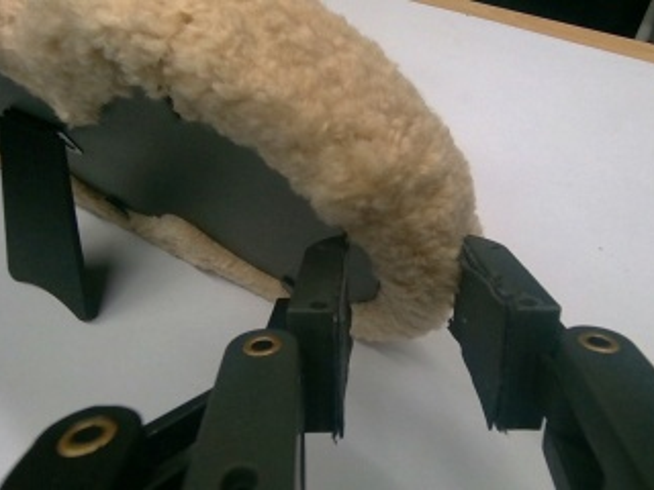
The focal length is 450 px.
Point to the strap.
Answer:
(37, 205)

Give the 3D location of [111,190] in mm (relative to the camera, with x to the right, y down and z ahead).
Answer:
(-94, -24, 203)

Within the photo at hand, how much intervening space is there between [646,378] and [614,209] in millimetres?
187

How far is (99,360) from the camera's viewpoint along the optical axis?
17.0cm

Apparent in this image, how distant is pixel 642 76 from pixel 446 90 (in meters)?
0.153

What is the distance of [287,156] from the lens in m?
0.081

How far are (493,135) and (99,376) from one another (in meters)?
0.235

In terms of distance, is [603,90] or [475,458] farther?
[603,90]

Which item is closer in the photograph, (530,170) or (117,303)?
(117,303)

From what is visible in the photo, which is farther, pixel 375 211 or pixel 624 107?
pixel 624 107

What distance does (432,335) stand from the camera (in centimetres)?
16.8

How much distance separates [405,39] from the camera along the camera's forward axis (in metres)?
0.361

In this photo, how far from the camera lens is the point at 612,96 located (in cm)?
28.9

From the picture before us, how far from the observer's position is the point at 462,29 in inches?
14.77

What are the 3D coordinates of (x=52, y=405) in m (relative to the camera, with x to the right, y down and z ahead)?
(-0.093, 0.055, 0.159)

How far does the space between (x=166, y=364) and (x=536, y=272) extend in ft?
0.505

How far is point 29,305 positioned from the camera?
7.47 inches

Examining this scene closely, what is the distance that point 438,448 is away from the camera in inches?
5.51
